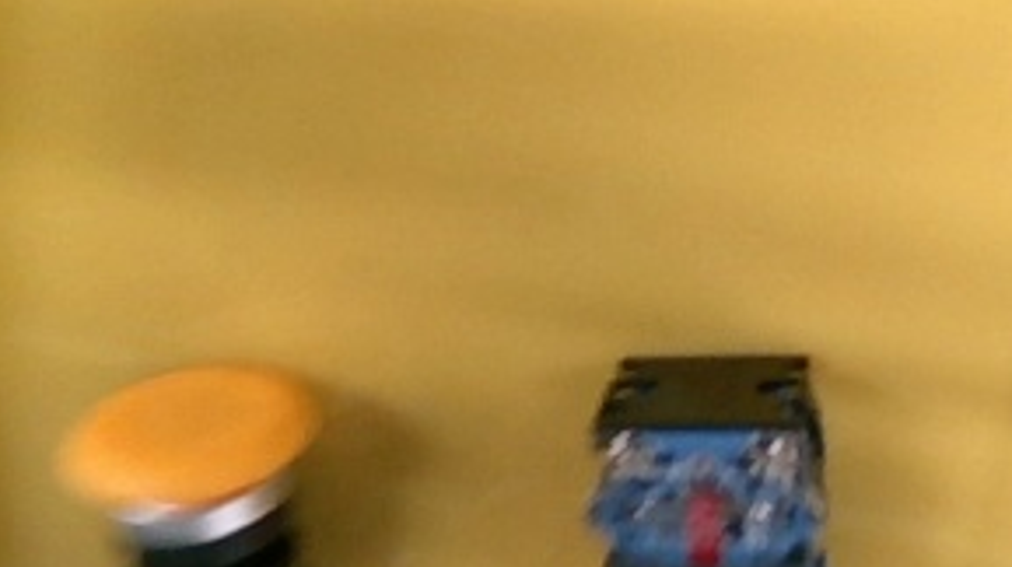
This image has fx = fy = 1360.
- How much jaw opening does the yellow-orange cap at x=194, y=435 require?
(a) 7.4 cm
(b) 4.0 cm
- (b) 4.0 cm
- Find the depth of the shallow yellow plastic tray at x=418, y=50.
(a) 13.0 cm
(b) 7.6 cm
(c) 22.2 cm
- (c) 22.2 cm
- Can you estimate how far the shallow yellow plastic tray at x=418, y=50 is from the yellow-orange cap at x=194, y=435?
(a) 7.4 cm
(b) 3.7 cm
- (a) 7.4 cm
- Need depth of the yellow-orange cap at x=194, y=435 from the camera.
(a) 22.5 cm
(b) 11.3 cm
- (a) 22.5 cm
